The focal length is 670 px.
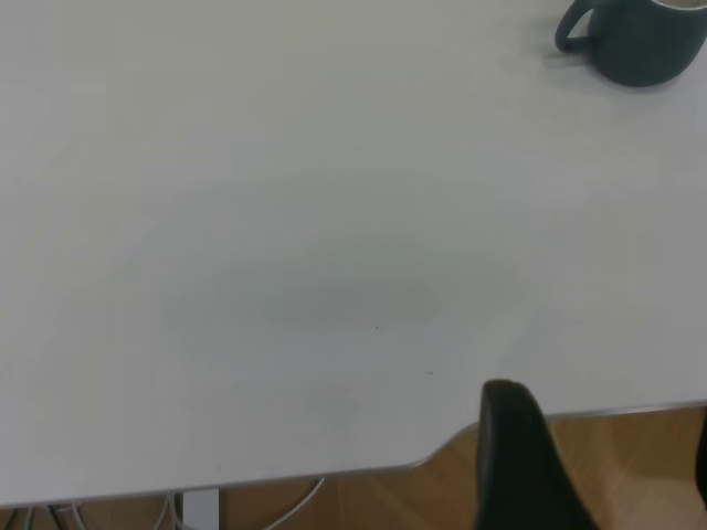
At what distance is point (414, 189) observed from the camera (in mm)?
532

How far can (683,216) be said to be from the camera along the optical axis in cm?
53.0

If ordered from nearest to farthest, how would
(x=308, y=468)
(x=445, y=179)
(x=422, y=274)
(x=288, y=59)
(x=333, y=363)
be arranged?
1. (x=308, y=468)
2. (x=333, y=363)
3. (x=422, y=274)
4. (x=445, y=179)
5. (x=288, y=59)

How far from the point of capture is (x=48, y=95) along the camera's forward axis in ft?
1.82

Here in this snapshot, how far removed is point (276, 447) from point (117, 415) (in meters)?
0.11

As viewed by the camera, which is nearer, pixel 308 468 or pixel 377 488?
pixel 308 468

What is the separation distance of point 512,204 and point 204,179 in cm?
24.0

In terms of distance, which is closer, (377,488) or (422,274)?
(422,274)

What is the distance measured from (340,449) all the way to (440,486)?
1.08 metres

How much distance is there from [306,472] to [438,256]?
0.18 meters

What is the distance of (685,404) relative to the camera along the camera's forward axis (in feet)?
1.54

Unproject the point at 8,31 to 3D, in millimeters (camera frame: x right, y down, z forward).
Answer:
(-301, -206, 581)

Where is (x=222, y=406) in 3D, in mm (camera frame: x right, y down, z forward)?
(-93, 90, 456)

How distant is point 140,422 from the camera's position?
0.45 m

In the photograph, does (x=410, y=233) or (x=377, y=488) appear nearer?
(x=410, y=233)

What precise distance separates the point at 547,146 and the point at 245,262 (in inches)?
10.27

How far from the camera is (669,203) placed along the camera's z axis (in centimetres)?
53.5

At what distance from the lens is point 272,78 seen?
1.875ft

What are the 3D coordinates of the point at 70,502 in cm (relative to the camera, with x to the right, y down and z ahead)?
(-18.1, 14.3, 42.5)

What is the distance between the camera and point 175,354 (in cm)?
46.9

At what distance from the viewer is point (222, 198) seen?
522 millimetres

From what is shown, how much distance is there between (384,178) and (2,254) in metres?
0.29

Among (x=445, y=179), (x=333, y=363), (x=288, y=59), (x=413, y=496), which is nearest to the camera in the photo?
(x=333, y=363)
